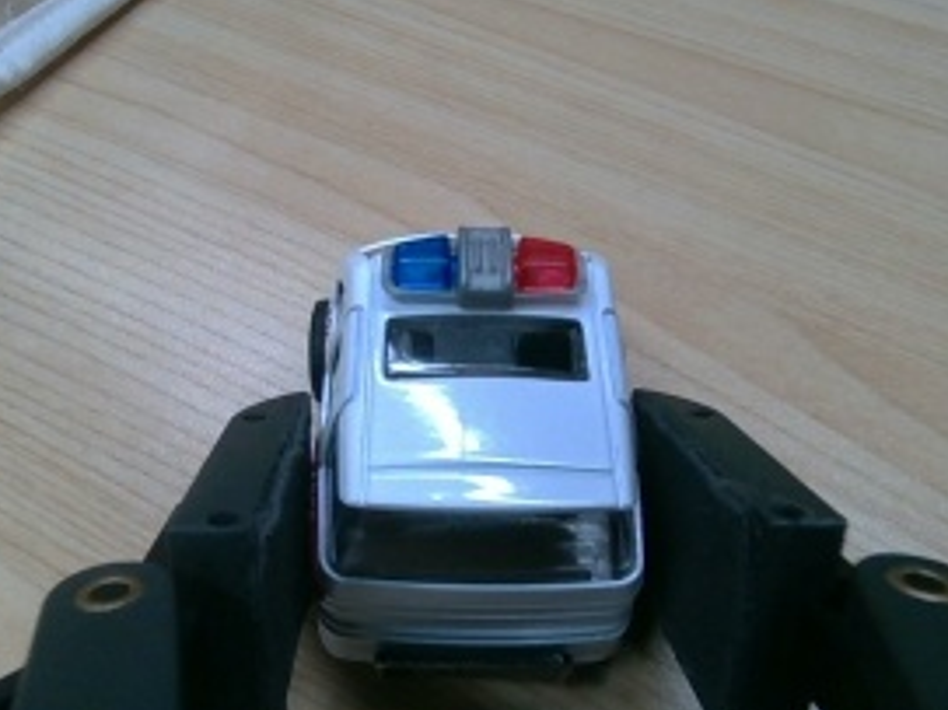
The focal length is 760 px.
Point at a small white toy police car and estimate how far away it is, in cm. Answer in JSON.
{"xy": [477, 512], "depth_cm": 7.5}
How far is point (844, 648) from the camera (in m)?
0.065
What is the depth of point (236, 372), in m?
0.124
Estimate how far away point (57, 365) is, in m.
0.125
